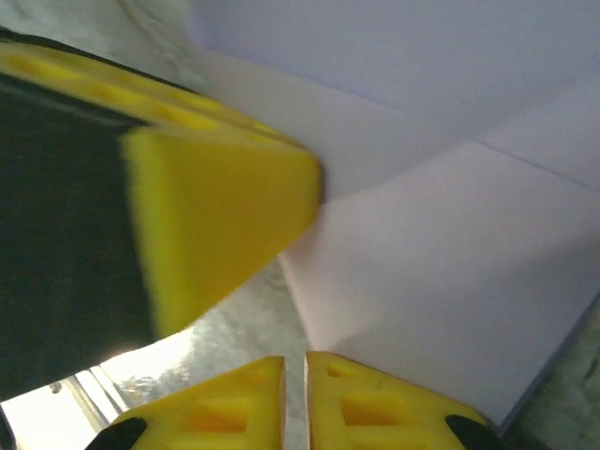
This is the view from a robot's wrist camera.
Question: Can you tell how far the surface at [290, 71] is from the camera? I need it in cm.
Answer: 8.4 centimetres

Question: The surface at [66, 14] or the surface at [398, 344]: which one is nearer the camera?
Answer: the surface at [398, 344]

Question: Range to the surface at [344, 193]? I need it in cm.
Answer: 8.4 centimetres

